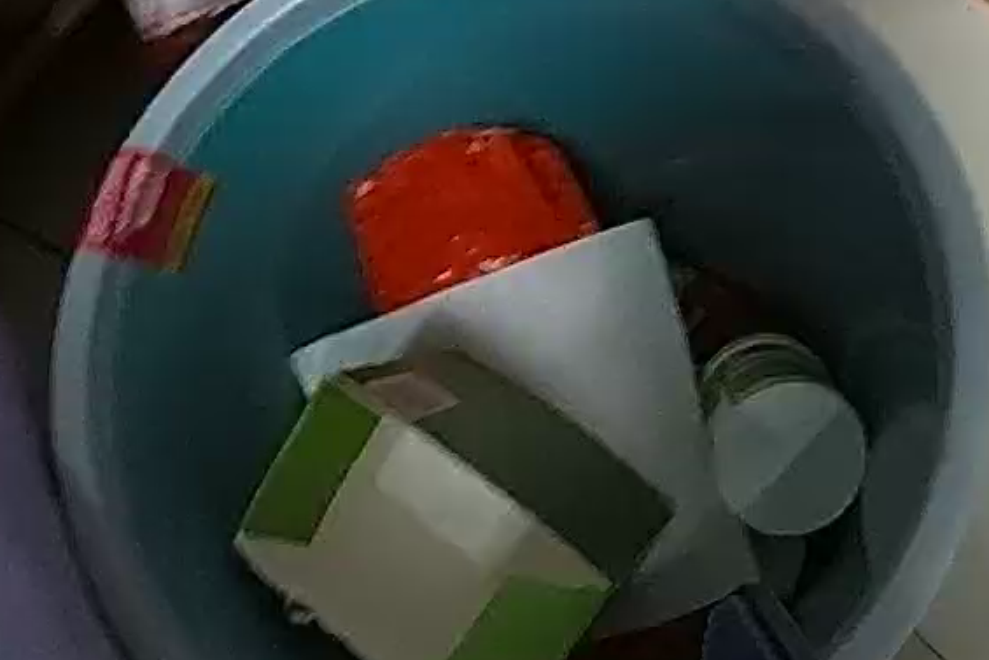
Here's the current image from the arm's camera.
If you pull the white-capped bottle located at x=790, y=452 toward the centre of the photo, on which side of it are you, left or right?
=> left
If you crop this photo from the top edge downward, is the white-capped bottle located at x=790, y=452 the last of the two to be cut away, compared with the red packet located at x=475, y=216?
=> yes
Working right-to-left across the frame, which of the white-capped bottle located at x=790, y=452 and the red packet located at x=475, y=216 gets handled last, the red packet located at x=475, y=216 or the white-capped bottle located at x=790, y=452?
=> the red packet
